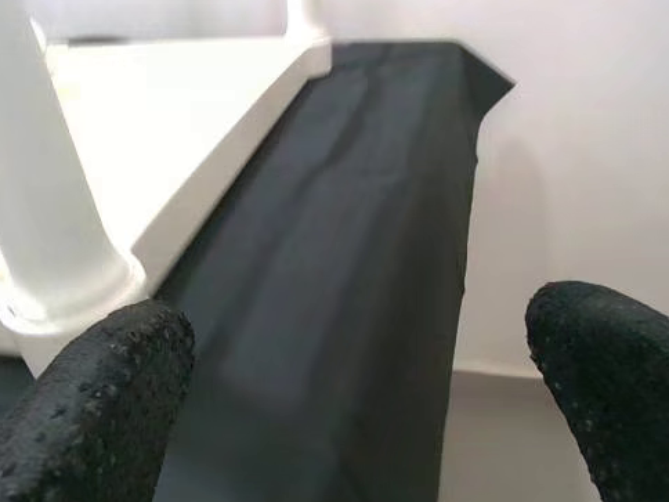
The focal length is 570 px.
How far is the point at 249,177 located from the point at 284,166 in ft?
0.098

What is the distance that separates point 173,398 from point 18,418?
0.030 meters

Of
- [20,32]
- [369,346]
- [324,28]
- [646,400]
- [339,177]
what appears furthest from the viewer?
[324,28]

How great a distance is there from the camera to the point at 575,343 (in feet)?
0.284

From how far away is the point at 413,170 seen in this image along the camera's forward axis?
1.423 ft

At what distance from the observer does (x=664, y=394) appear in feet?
0.223

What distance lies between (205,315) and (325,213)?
11.7 centimetres

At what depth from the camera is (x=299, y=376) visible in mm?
253

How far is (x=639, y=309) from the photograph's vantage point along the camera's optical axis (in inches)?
3.12

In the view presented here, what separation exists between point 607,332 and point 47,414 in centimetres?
7.3

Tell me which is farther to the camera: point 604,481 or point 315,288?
point 315,288

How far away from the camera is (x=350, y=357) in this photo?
0.267 metres

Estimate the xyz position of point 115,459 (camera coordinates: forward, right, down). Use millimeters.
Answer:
(67, -27, 25)

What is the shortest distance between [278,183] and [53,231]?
20.8cm

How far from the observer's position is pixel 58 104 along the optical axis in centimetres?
23.5

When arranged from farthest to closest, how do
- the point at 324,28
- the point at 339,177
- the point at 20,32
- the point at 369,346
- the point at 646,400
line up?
1. the point at 324,28
2. the point at 339,177
3. the point at 369,346
4. the point at 20,32
5. the point at 646,400

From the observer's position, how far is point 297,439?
0.735 feet

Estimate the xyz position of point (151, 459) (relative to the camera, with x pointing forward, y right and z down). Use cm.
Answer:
(7.9, -2.6, 3.0)

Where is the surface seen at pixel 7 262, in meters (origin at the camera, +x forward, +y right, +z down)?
(0.237, -0.140, 0.005)

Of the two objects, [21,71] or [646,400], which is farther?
[21,71]

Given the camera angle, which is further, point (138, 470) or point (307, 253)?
point (307, 253)

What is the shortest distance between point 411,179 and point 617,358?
35.3cm

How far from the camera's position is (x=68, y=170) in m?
0.239
